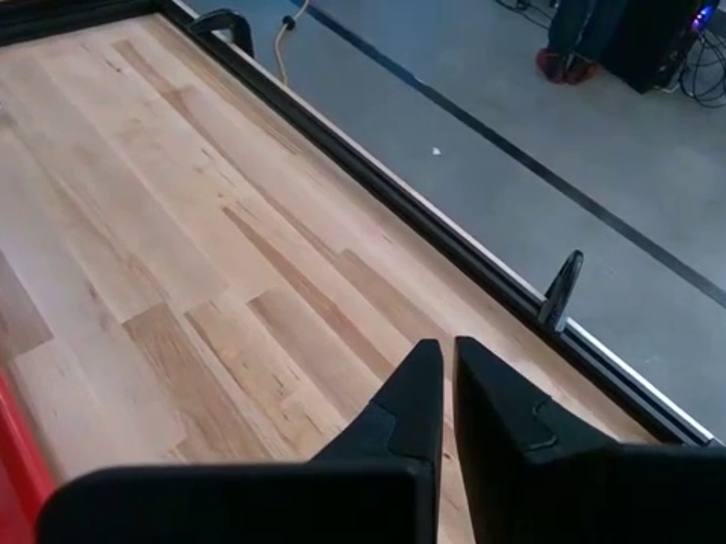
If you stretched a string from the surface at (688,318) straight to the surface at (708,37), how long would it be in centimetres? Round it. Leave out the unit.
178

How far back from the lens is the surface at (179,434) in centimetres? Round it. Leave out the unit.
36

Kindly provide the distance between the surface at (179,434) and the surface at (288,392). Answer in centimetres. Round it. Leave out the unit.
8

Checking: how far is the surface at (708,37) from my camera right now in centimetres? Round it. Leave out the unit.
243

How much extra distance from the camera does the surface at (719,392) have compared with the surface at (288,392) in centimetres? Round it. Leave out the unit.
100

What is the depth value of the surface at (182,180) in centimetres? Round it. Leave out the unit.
53

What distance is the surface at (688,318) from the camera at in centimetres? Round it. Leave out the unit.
156

